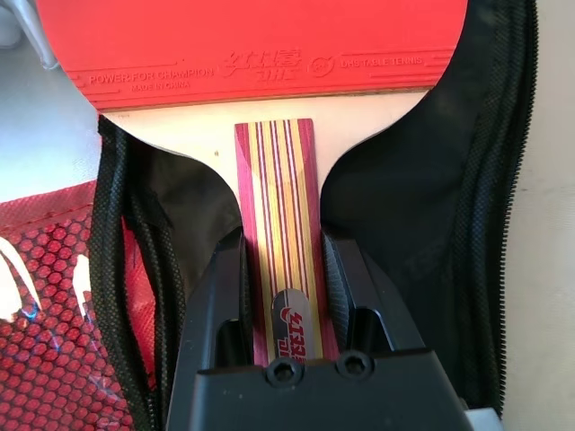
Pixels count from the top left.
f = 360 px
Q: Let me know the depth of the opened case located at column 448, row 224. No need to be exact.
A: Looks like 5 in.
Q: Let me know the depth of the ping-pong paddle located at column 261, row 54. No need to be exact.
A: Looks like 4 in.
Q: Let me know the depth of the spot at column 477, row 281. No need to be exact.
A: Looks like 5 in.
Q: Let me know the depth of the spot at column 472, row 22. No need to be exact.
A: Looks like 5 in.
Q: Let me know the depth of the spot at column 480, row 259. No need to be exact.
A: Looks like 5 in.
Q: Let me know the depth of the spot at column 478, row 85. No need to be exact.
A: Looks like 5 in.
